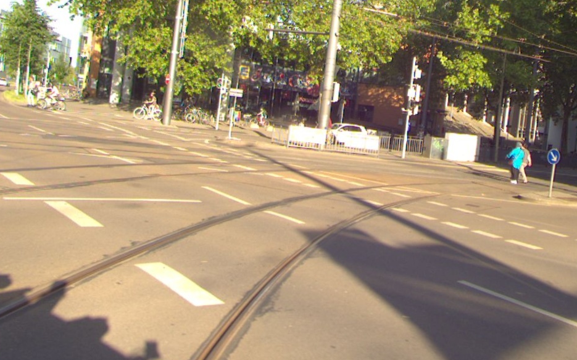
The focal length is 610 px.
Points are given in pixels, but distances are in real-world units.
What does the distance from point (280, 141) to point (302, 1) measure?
18410 mm

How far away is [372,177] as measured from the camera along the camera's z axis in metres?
17.7

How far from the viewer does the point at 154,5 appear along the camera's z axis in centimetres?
4141

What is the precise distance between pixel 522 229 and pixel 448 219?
4.46 feet

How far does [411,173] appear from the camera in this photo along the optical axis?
21.6 meters

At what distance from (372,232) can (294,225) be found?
3.66 ft

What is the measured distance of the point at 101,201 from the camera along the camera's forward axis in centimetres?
874

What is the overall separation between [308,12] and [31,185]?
36.8 meters

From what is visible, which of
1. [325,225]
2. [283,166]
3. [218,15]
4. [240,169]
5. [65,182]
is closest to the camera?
[325,225]

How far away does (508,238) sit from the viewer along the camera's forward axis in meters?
9.70

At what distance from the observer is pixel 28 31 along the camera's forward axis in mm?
45395

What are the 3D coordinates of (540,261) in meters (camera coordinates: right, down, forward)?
(3.45, 1.08, 8.10)

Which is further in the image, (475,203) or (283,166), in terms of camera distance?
(283,166)

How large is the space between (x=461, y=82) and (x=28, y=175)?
26813mm

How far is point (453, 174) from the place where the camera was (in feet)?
78.5

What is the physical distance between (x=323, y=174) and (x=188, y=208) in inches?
328

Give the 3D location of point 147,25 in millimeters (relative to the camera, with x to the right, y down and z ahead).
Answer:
(-9118, -9792, 40541)

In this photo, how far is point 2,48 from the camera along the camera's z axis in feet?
210

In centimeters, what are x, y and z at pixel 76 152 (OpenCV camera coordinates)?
(-508, -68, 1544)

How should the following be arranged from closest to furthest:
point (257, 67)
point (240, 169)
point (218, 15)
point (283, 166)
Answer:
point (240, 169) → point (283, 166) → point (218, 15) → point (257, 67)

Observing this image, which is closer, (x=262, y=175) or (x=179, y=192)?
(x=179, y=192)

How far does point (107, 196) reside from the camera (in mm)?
9310

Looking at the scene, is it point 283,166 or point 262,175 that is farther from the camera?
point 283,166
